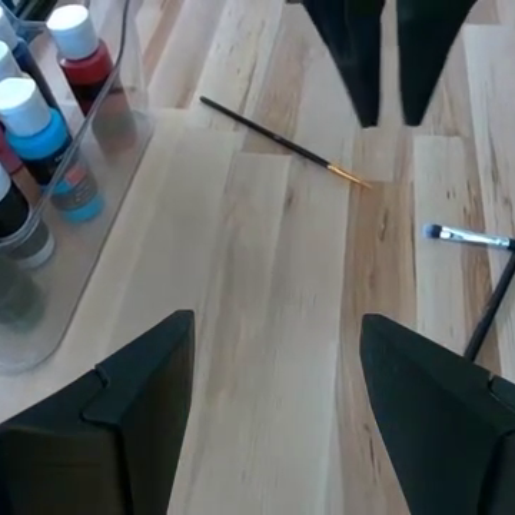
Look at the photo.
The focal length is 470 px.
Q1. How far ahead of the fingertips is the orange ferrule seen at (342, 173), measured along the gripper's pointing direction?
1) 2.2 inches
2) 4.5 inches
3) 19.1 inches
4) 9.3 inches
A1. 4

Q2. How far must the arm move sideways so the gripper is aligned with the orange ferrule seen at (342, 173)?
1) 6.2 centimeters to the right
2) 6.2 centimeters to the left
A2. 1

